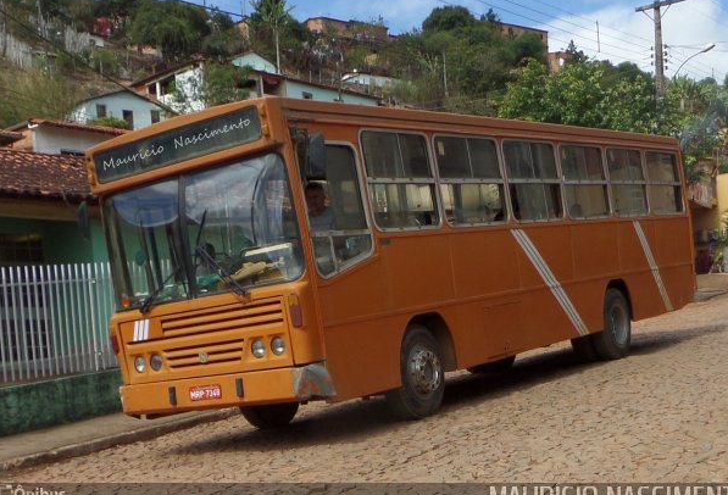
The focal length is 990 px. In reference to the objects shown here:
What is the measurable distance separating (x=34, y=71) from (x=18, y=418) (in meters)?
39.7

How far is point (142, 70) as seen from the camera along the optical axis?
223 ft

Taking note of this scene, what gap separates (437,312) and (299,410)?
9.60ft

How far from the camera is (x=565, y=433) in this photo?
848cm

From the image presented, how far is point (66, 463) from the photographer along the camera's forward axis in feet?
33.5

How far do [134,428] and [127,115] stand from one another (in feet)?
128

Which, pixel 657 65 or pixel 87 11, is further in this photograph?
pixel 87 11

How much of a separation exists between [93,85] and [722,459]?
188ft

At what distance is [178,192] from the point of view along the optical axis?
9318 mm

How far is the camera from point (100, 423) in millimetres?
12321

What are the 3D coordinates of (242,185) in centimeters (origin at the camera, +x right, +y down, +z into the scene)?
(-110, -56, 895)

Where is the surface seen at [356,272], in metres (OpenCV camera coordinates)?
(-0.07, 0.24, 9.36)

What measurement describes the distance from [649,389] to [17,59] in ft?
183

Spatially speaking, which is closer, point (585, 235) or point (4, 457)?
point (4, 457)

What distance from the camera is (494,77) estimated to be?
205ft

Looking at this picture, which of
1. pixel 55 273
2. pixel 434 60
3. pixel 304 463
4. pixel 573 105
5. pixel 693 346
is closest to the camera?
pixel 304 463

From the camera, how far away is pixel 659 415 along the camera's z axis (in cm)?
890

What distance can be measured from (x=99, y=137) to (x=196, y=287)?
634 inches

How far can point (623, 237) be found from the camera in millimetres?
14582

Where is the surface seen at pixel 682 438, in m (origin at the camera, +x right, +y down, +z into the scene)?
(2.51, 1.51, 7.78)

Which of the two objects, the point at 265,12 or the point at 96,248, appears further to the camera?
the point at 265,12

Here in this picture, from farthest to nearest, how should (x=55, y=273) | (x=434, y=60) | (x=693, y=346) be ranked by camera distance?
1. (x=434, y=60)
2. (x=693, y=346)
3. (x=55, y=273)

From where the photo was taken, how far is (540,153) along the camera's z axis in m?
13.0
